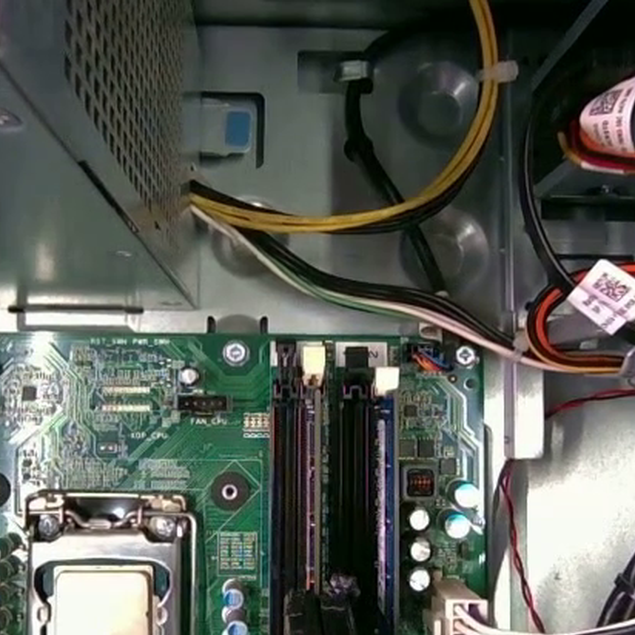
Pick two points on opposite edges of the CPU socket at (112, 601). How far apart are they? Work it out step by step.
Real size ≈ 5.1 cm
Endpoints: (30, 601), (198, 601)
Size in the image = 198 − 30 = 168 px
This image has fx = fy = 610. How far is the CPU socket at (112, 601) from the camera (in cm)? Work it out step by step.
Distance from the camera = focal length × real size ÷ size in the image = 610 × 5.1 ÷ 168 = 18.5 cm
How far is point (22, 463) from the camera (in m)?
0.19
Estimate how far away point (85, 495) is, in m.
0.19
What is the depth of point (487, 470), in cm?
20.2
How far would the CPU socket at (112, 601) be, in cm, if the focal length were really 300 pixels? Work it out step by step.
Distance from the camera = focal length × real size ÷ size in the image = 300 × 5.1 ÷ 168 = 9.1 cm
